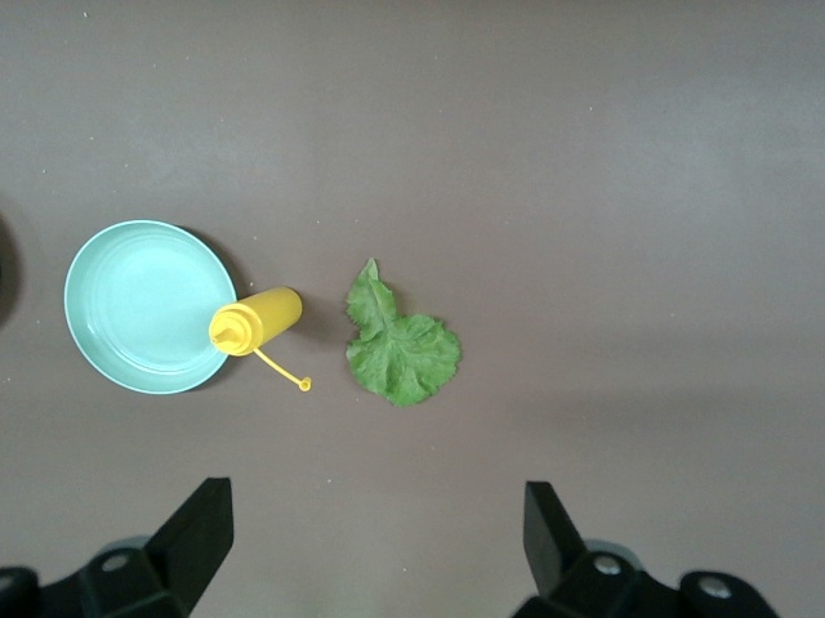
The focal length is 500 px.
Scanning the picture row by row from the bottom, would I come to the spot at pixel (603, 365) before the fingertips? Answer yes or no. No.
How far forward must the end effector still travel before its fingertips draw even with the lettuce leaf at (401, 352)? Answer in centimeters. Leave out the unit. 41
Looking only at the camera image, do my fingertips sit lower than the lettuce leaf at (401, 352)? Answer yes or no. Yes.
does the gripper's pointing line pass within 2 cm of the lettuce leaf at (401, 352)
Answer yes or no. No.
